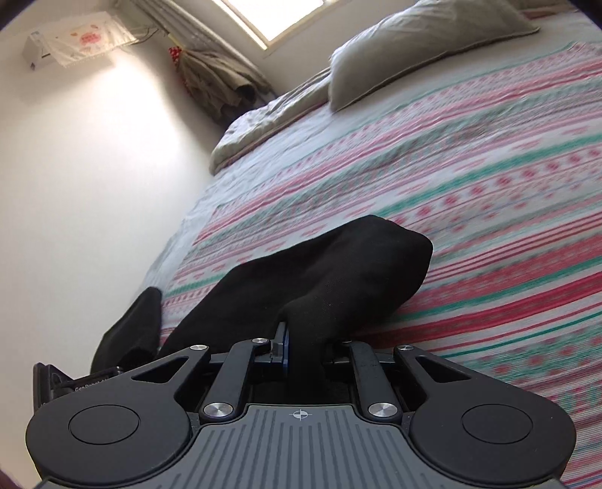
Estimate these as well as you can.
Determine whether the blanket near (x=470, y=180) is located at a distance greater than 14 cm from the camera. (yes/no)
Yes
Which one's further back, the white wall near (x=75, y=187) or the spot at pixel (x=123, y=186)? Answer in a sentence.
Between the white wall near (x=75, y=187) and the spot at pixel (x=123, y=186), the one lying at greater depth is the spot at pixel (x=123, y=186).
Of the two, the pillow near (x=414, y=49) and the spot at pixel (x=357, y=86), which is closest to the camera? Answer in a sentence.
Of the two, the pillow near (x=414, y=49) and the spot at pixel (x=357, y=86), the one nearest the camera is the pillow near (x=414, y=49).
Can you tell how far the spot at pixel (x=171, y=277) is from the camera? [centimeters] Answer in a sentence.
From where the picture was taken, the spot at pixel (x=171, y=277) is about 64.6 cm away.
What distance separates the spot at pixel (x=76, y=369) from the camera? [centimeters] Answer in a sentence.
In camera coordinates, the spot at pixel (x=76, y=369) has a depth of 93.2 cm.
